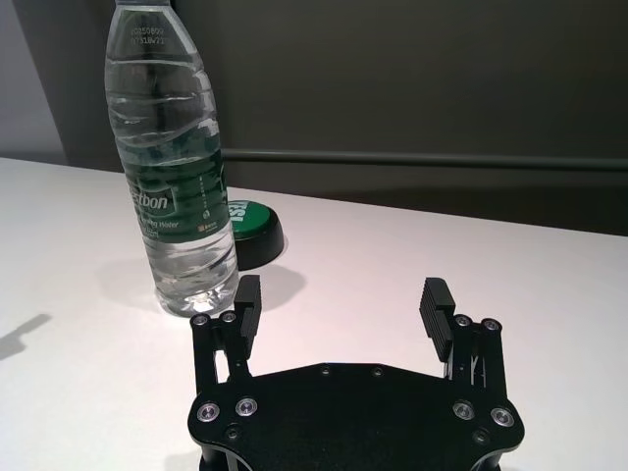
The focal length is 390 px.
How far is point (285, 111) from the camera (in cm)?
87.4
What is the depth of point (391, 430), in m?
0.095
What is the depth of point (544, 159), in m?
0.675
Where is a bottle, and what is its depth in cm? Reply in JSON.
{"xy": [175, 177], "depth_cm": 22.6}
